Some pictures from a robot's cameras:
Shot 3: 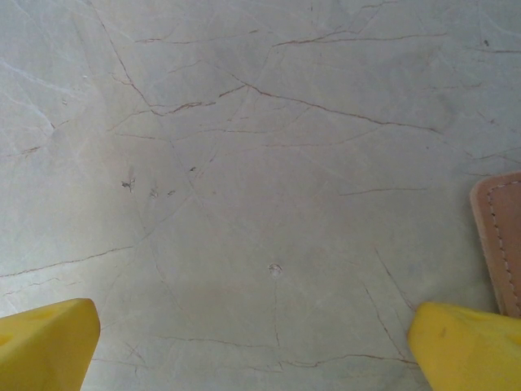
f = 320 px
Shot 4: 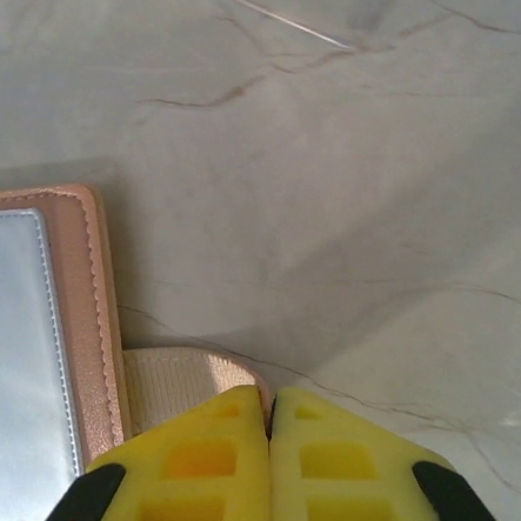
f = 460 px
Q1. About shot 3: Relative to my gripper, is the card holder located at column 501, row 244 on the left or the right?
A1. right

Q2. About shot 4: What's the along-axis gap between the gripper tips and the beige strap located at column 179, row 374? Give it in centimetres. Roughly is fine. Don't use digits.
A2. two centimetres

